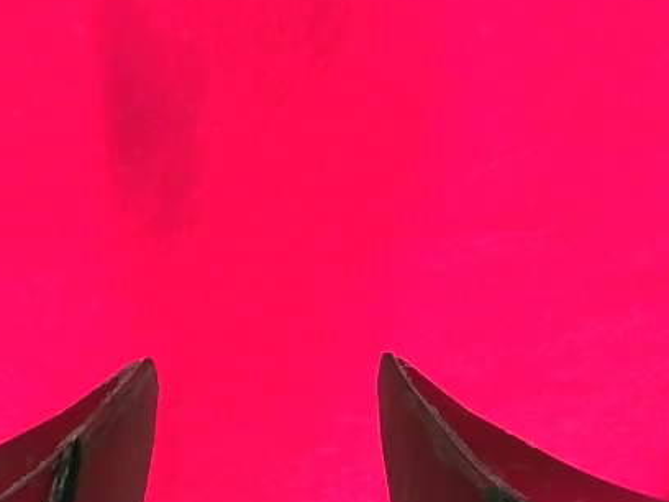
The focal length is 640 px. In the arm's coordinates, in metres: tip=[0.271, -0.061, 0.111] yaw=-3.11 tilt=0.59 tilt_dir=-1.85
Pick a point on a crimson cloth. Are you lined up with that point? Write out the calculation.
Crimson cloth: at (259, 143)
Spot straight below the gripper: (214, 262)
Error right in the image ~ 0.018 m
Error up in the image ~ 0.043 m
Image right, in the arm's axes = (cos(yaw), sin(yaw)) = (cos(-3.11), sin(-3.11)) = (-1.000, -0.032)
Image up, in the arm's axes = (-sin(yaw), cos(yaw)) = (0.032, -1.000)
Move = error right * image right + error up * image up = 0.018 * (-1.000, -0.032) + 0.043 * (0.032, -1.000) = (-0.017, -0.044) m
New position = tip + move = (0.271, -0.061) + (-0.017, -0.044) = (0.254, -0.105) m
Length of the move = sqrt((-0.017)**2 + (-0.044)**2) = 0.047 m
Lined up (within 0.02 m)? 0.047 >= 0.02, so no
